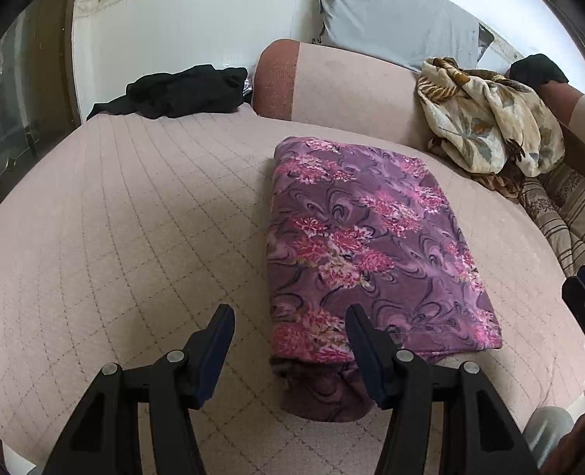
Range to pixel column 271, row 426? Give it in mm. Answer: I'd estimate 113 mm.
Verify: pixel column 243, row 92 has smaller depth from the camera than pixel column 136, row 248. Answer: Nope.
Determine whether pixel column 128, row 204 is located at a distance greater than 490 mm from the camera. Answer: Nope.
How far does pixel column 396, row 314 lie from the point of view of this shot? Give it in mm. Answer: It's 142 mm away.
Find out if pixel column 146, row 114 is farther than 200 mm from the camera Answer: Yep.
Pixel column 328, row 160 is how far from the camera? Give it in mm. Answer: Approximately 250 mm.
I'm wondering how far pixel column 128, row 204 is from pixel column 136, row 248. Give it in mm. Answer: Somewhere around 78 mm.
